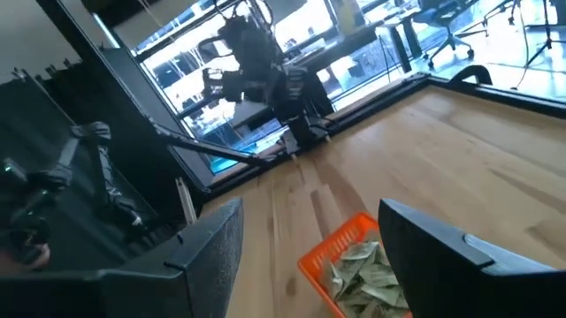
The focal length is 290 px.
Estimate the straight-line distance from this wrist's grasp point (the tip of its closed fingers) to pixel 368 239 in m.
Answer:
0.290

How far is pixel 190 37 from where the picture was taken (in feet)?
9.691

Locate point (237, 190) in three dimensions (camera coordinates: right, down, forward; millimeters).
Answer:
(-137, 84, 801)

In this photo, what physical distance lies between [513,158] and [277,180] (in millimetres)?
479

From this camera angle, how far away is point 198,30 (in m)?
2.937

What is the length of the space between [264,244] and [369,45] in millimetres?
941

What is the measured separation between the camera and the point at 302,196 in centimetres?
60.8

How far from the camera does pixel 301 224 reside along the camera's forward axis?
53.1cm

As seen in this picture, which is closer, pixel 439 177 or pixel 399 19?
pixel 439 177

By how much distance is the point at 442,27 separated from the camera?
274.8 cm

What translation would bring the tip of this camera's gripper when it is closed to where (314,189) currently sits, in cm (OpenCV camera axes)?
(4.8, 4.3, 50.1)

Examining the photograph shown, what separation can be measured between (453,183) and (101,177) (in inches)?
34.96

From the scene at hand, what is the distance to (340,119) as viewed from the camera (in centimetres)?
80.8

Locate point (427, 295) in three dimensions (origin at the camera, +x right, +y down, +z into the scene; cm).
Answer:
(3.8, 3.6, 7.6)

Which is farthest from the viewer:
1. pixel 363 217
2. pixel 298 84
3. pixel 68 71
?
pixel 68 71

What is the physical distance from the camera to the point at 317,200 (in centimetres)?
57.0

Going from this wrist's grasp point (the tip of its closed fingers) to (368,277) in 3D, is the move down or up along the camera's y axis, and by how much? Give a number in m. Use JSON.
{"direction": "down", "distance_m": 0.110}

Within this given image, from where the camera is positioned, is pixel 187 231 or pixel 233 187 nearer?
pixel 187 231

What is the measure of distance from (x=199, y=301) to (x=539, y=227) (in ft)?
1.272

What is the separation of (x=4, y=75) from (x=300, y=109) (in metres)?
2.180

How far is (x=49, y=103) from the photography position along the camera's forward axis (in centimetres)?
199.5

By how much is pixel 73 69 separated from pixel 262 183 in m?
2.039

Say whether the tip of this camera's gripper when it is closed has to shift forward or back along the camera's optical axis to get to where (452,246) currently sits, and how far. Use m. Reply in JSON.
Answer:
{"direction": "back", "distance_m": 0.041}

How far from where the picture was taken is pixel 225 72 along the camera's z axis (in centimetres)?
50.2

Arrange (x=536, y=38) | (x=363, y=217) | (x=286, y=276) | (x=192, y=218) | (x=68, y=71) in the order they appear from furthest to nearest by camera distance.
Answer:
1. (x=536, y=38)
2. (x=68, y=71)
3. (x=192, y=218)
4. (x=286, y=276)
5. (x=363, y=217)

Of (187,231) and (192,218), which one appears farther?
(192,218)

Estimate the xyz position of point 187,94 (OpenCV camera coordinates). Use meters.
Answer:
(-1.100, -0.721, 3.167)
